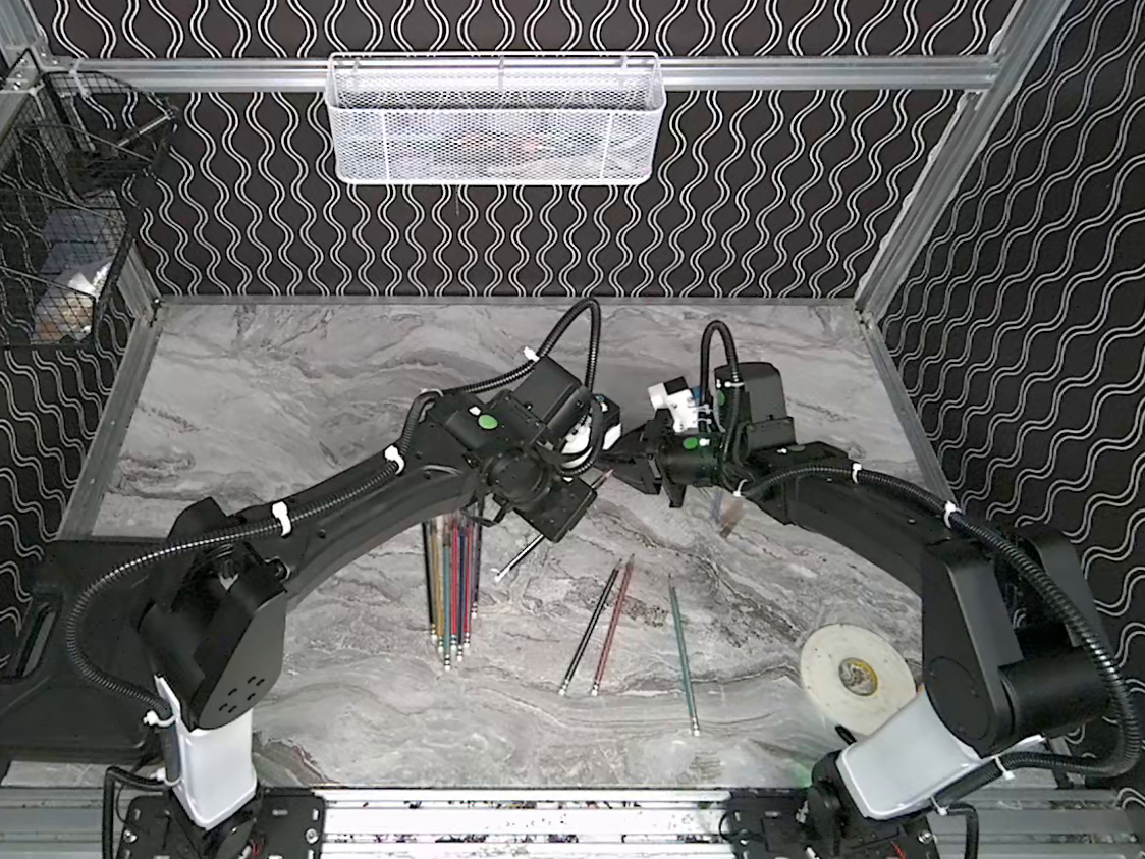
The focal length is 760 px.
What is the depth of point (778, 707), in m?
0.84
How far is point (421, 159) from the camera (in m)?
0.91
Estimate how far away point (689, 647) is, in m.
0.89
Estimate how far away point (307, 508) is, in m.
0.51
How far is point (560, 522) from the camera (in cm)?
73.3
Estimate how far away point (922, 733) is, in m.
0.56
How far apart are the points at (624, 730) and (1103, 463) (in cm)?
57.9
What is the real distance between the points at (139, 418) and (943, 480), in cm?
115.3
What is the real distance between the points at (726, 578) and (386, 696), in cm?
43.4
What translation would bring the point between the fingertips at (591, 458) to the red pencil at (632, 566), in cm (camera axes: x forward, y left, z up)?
6.2, -6.1, -14.1
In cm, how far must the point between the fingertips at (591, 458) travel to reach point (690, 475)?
12.6
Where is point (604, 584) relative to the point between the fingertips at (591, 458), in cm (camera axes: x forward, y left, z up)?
4.2, -2.3, -15.9
